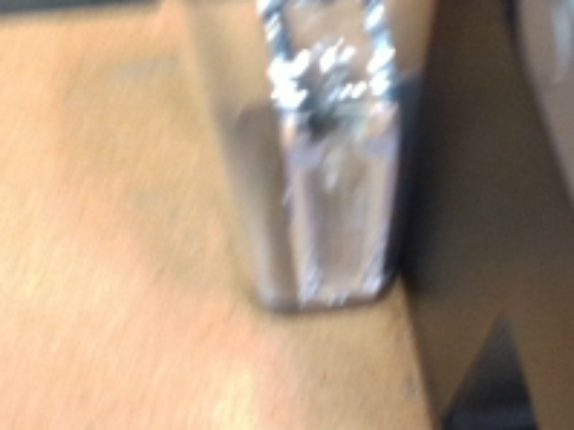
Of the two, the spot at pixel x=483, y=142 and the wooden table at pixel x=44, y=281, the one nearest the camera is the spot at pixel x=483, y=142.
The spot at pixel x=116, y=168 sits 49.4 centimeters from the camera.
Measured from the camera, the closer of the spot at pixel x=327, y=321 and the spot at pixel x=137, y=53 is the spot at pixel x=327, y=321.
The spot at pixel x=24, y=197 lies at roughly 48.9 centimeters from the camera.
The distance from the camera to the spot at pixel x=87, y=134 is 50.4 centimeters.
